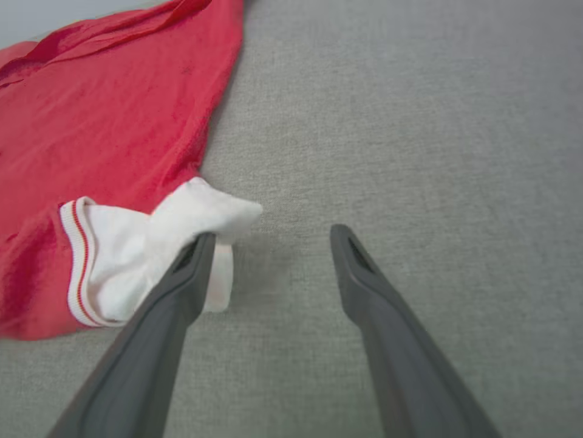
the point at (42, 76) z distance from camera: 273 millimetres
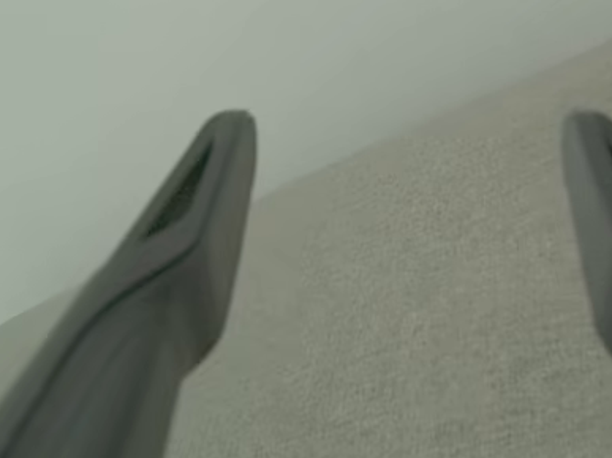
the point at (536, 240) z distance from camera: 332 millimetres
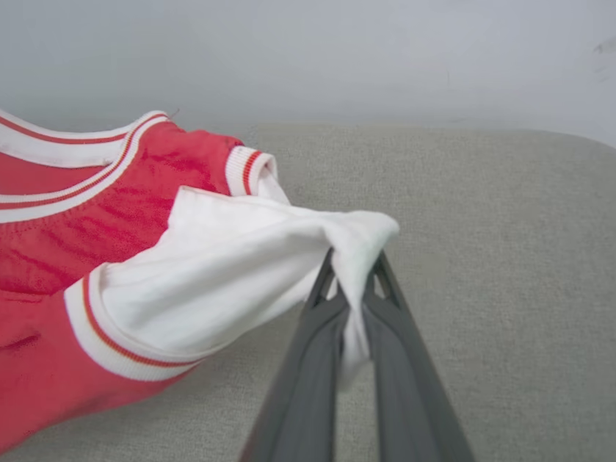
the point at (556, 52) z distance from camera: 431 millimetres
